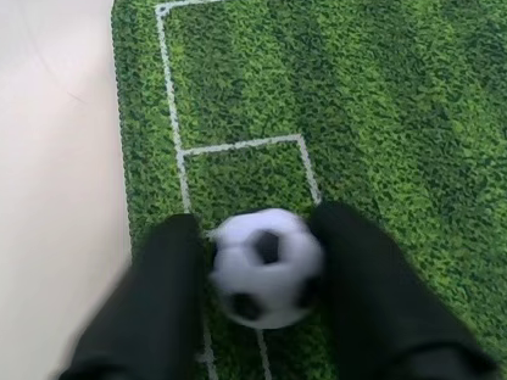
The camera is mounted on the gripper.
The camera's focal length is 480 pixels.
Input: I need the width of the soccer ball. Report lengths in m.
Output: Maybe 0.021 m.
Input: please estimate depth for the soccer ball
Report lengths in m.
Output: 0.084 m from the camera.
